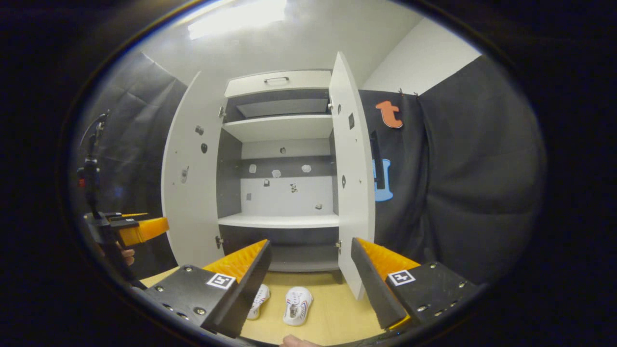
**please estimate depth for the point at x=340, y=229
(in m) Reply in plain English.**
In camera coordinates, the point at x=340, y=229 has a depth of 0.485 m.

**Estimate depth: the point at x=432, y=151. (in m) Reply in plain English.**
The distance from the camera to the point at x=432, y=151 comes out to 0.903 m.

**Less than 0.7 m from the camera: is that where the point at x=378, y=126 is? True or false?**
false

**Of the two, the point at x=361, y=76 and the point at x=289, y=88, which one is farther back? Reply in plain English.**
Depth comparison of the point at x=361, y=76 and the point at x=289, y=88: the farther is the point at x=361, y=76.

